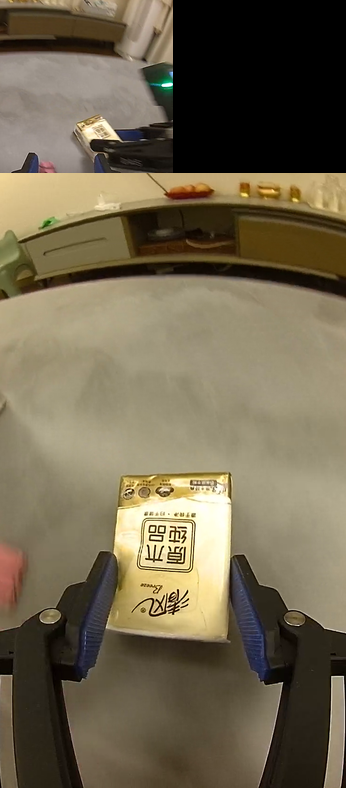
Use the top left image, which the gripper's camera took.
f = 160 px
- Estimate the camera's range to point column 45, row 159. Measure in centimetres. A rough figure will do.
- 21 cm
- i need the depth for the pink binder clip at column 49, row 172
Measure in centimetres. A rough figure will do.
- 19 cm
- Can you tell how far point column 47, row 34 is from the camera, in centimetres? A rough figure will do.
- 137 cm
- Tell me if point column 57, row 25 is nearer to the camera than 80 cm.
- nope
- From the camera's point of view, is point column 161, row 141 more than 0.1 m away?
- yep
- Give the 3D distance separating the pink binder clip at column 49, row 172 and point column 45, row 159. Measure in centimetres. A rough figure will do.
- 3 cm
